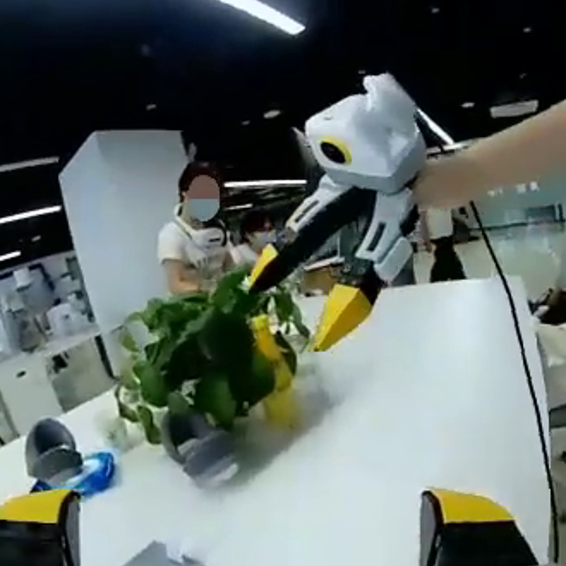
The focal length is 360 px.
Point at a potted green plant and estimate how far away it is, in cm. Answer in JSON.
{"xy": [201, 366], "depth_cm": 57.4}
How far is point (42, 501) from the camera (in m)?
0.088
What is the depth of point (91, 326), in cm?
325.1
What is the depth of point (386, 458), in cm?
47.6
